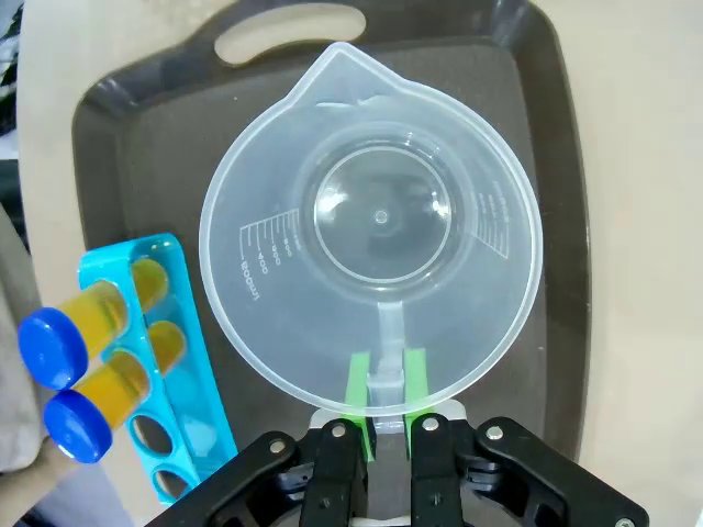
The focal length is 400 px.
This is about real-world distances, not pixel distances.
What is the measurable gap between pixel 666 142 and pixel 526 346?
0.556 feet

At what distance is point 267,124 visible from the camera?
0.351 feet

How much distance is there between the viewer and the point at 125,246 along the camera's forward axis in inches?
7.07

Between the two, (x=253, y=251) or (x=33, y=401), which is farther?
(x=33, y=401)

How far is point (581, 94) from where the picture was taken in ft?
0.652

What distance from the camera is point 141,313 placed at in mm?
176

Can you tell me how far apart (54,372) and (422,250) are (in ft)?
0.601

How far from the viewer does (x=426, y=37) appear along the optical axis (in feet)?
0.637

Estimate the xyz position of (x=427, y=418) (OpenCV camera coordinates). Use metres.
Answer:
(0.022, 0.045, 0.113)

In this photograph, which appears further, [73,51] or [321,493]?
[73,51]

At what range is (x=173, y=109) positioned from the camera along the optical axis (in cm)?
21.2

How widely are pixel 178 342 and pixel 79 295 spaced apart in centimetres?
7.2

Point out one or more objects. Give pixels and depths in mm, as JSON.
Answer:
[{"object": "blue rack", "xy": [181, 374], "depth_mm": 211}]

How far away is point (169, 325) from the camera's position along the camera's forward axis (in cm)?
21.3

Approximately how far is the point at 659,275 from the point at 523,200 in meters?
0.195

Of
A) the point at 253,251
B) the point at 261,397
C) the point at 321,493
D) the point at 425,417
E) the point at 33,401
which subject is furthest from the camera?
the point at 33,401

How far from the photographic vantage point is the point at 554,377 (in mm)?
223

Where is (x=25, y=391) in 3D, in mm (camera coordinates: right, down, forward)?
(-304, 112, 265)
